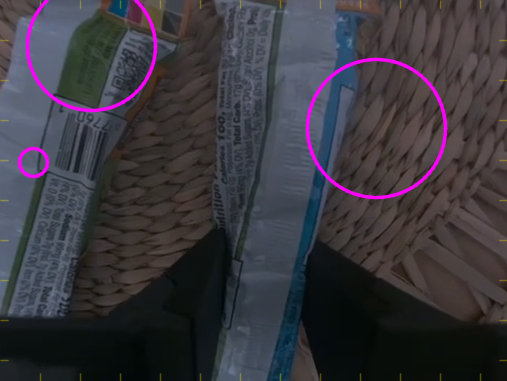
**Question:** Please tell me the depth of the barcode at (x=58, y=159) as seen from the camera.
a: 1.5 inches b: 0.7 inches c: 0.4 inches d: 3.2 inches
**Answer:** d: 3.2 inches

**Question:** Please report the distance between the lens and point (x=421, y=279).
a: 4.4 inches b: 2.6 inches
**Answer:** a: 4.4 inches

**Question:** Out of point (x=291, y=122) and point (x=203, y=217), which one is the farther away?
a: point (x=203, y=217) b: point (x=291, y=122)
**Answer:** a: point (x=203, y=217)

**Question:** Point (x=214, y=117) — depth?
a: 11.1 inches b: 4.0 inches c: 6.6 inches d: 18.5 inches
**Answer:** b: 4.0 inches

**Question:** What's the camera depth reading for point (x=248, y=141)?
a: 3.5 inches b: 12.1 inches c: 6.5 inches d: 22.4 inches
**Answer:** a: 3.5 inches

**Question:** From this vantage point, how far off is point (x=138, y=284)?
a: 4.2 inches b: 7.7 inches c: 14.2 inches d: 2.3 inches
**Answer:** a: 4.2 inches

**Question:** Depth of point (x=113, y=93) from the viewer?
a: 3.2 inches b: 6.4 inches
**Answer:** a: 3.2 inches

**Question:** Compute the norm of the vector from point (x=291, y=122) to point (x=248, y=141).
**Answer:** 0.5 inches

